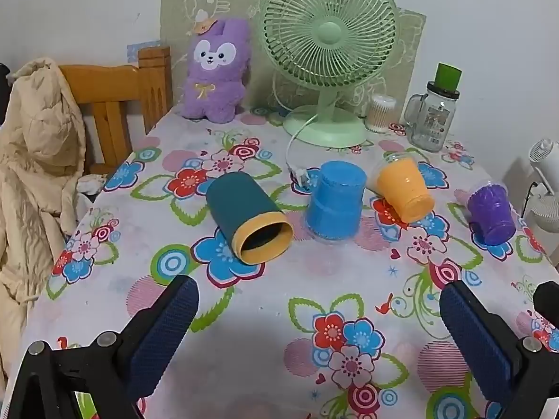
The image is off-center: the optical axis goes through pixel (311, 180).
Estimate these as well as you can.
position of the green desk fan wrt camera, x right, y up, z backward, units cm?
1.7, 23.6, -37.5
